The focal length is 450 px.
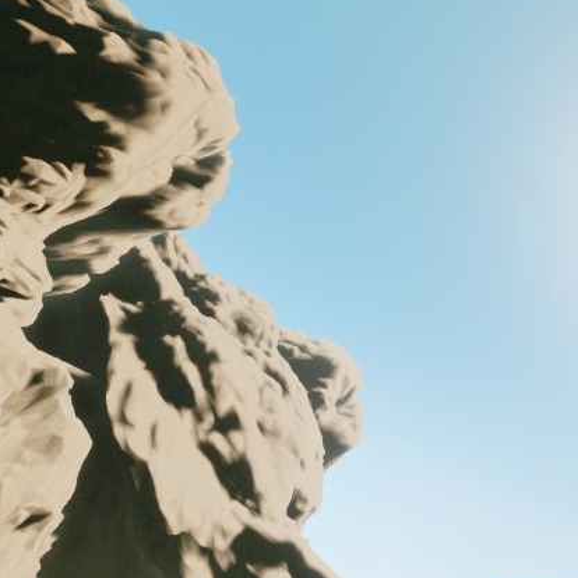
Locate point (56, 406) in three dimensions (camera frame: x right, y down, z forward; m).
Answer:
(-9.74, 4.89, 19.88)

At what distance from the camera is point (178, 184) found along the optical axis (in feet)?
98.4

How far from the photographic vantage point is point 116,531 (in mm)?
26814

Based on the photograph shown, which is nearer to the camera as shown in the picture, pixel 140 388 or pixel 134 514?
pixel 134 514

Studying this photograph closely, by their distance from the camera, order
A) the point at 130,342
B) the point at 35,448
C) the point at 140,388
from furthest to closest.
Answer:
the point at 130,342 → the point at 140,388 → the point at 35,448

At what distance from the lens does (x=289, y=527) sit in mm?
31526

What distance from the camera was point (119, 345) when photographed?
117ft

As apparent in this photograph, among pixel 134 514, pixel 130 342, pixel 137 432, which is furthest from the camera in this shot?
pixel 130 342

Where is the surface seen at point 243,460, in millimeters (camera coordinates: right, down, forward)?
(-3154, 12306, 33801)

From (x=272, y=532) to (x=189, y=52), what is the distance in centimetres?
3019

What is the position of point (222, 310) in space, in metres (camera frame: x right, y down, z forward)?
(-7.13, 2.19, 50.17)

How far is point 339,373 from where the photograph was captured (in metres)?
68.7

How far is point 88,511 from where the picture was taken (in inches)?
1008

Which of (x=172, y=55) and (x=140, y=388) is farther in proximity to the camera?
(x=140, y=388)

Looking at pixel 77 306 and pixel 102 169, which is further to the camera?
pixel 77 306

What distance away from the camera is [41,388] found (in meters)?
18.2

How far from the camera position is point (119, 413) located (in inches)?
1143

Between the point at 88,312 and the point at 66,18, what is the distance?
2593 centimetres

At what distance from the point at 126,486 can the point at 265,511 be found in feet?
30.0

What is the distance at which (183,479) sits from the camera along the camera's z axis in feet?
94.7

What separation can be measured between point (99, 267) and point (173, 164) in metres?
10.5

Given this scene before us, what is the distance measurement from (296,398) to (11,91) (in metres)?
34.3

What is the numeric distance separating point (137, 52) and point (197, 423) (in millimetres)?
24944
